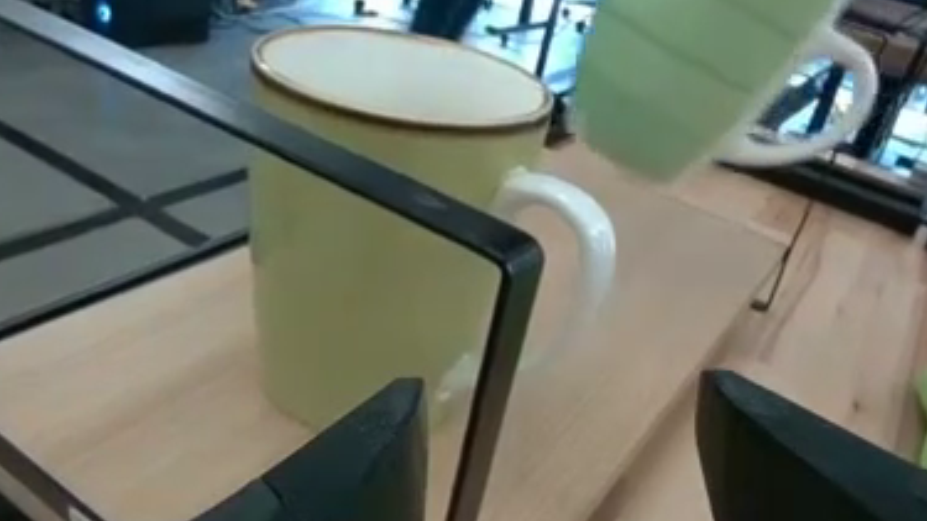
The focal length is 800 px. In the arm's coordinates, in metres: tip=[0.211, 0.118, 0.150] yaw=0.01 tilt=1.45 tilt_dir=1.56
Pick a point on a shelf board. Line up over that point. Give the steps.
Shelf board: at (648, 351)
Going straight down, the gripper lands: below the image
Gap right in the image ≈ 0.089 m
Gap up in the image ≈ 0.220 m
Image right, in the arm's axes = (cos(yaw), sin(yaw)) = (cos(0.01), sin(0.01)) = (1.000, 0.010)
Image up, in the arm's axes = (-sin(yaw), cos(yaw)) = (-0.010, 1.000)
Move = gap right · image right + gap up · image up = 0.089 · (1.000, 0.010) + 0.220 · (-0.010, 1.000) = (0.087, 0.221) m
New position = tip + move = (0.211, 0.118) + (0.087, 0.221) = (0.298, 0.339) m
Distance to move = √(0.087² + 0.221²) = 0.238 m
Already lined up (within 0.02 m)? 0.238 ≥ 0.02, so no
